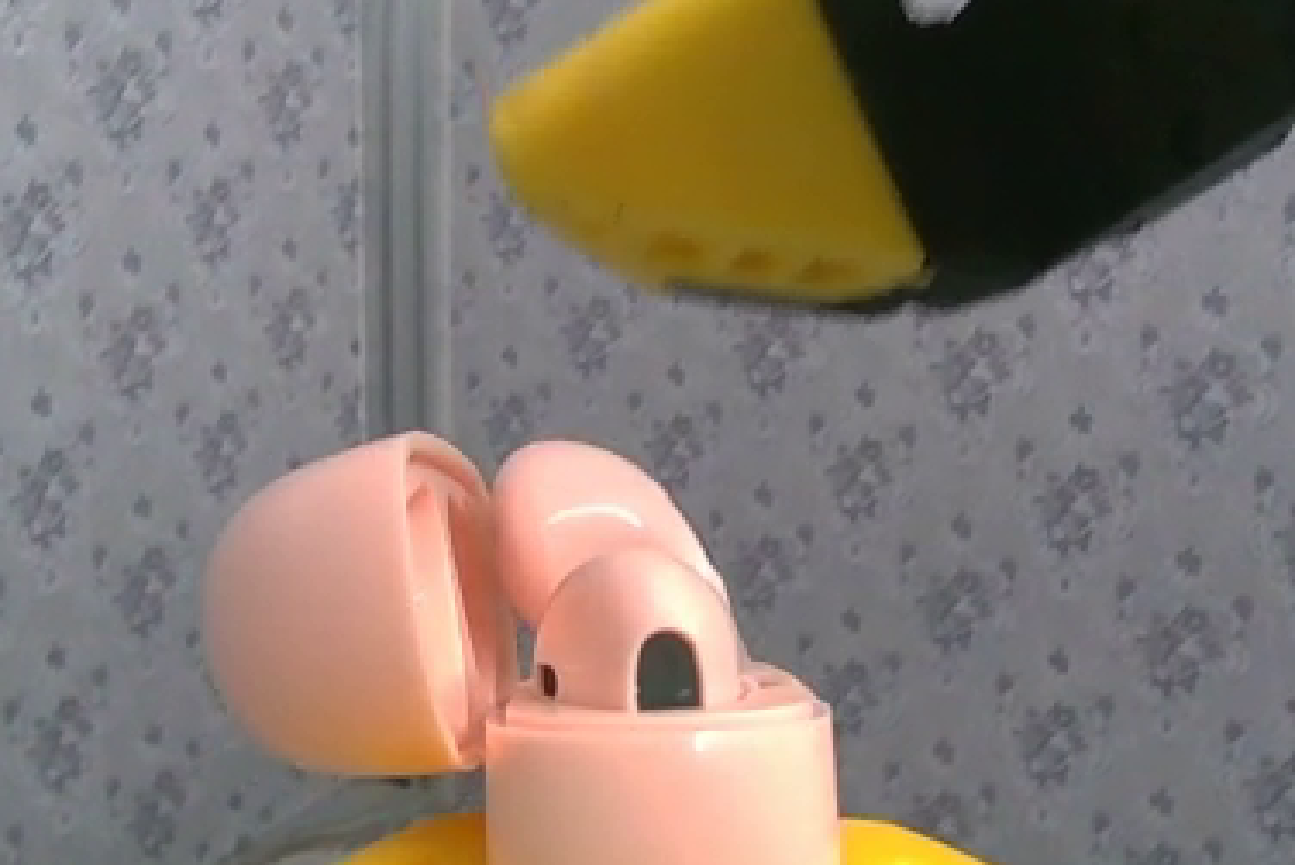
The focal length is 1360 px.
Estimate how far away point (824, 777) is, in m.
0.074
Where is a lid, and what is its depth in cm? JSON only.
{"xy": [346, 608], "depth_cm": 7.5}
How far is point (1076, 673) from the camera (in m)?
0.707
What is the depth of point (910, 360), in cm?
72.5
